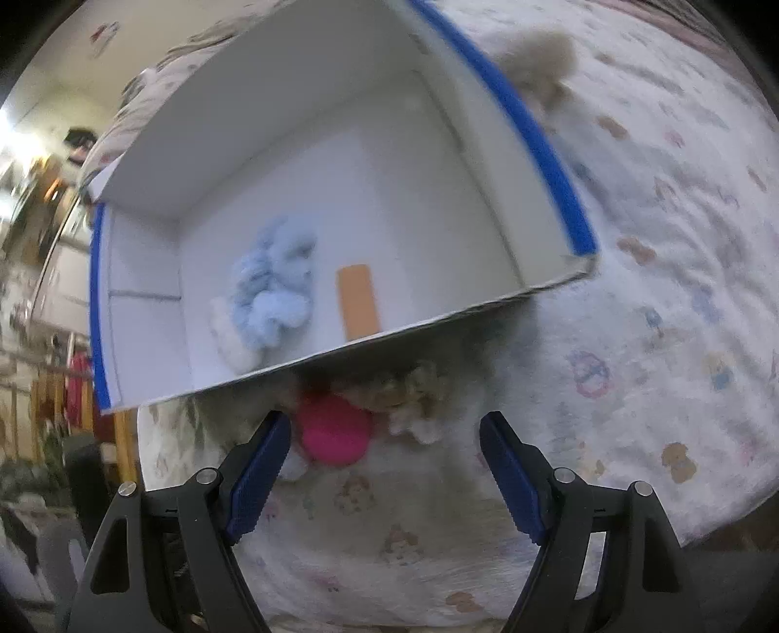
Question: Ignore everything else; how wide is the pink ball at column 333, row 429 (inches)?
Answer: Maybe 2.0 inches.

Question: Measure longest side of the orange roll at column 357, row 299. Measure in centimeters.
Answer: Maybe 5.0 centimeters.

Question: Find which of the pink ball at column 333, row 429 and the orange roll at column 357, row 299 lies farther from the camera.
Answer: The orange roll is the farther one.

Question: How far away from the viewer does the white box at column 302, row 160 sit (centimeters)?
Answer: It's roughly 22.4 centimeters from the lens.

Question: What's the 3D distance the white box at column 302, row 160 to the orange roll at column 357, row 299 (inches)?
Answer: Estimated: 5.7 inches.

